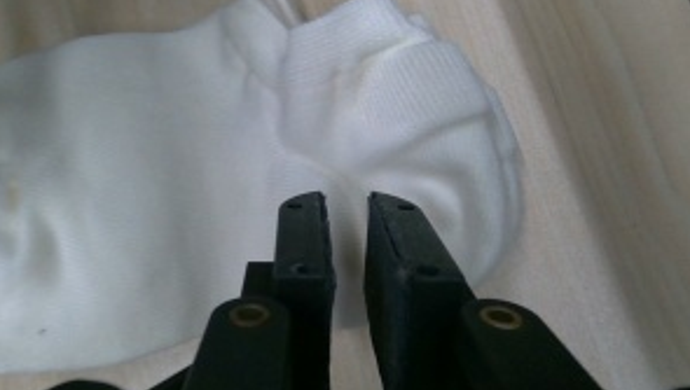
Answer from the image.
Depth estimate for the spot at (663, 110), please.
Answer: ~13.9 centimetres
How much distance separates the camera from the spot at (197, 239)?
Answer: ~13.5 centimetres
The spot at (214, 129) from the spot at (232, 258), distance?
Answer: ~3.7 centimetres
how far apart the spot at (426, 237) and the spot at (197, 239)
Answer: ~7.7 centimetres
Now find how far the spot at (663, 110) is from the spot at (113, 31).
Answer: ~15.3 centimetres
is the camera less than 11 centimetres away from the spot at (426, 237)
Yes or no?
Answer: yes
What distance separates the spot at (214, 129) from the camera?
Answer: ~14.1 centimetres
